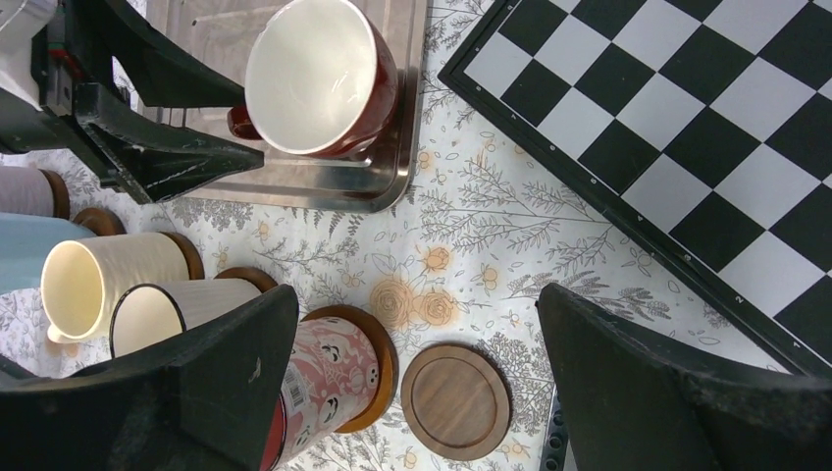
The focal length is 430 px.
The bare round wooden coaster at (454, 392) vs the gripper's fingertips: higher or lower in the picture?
lower
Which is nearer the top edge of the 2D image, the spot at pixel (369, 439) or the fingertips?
the fingertips
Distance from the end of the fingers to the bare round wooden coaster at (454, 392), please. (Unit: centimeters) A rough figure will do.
21 cm
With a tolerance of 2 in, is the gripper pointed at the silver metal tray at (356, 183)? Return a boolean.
false
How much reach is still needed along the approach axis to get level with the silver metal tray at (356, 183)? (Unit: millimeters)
192 mm
